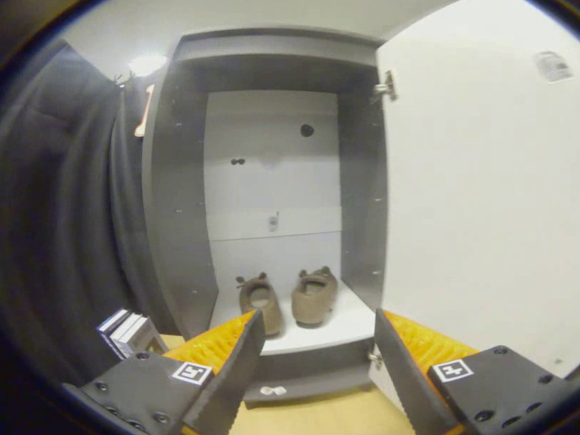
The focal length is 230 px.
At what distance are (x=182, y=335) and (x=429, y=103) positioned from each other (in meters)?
0.509

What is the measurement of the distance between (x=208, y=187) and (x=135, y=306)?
0.662 meters

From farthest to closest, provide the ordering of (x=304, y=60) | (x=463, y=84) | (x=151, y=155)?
(x=304, y=60)
(x=151, y=155)
(x=463, y=84)

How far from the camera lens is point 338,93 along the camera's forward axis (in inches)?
21.45

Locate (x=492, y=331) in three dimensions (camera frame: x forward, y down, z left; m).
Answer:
(0.141, 0.136, -0.200)

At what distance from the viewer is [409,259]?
0.986 ft

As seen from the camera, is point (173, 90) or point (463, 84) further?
point (173, 90)

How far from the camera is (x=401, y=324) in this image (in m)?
0.109

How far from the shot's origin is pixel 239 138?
21.95 inches

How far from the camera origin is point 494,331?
5.48 inches

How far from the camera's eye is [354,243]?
525 mm

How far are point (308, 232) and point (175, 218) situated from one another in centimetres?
36.0

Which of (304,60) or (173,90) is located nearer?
(173,90)

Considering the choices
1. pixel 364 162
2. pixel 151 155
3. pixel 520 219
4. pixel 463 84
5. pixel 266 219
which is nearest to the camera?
pixel 520 219

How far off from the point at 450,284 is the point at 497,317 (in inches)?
3.18

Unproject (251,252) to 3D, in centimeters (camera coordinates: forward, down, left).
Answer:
(59.8, 10.2, 10.2)

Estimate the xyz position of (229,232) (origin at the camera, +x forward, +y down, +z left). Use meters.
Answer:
(0.584, 0.044, 0.156)

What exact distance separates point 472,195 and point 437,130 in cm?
10.4

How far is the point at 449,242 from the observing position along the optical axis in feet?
0.723

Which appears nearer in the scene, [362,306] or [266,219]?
[362,306]

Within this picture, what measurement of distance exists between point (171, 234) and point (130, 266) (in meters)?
0.587

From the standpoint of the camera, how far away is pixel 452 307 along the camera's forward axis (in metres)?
0.207

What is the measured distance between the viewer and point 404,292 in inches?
12.22
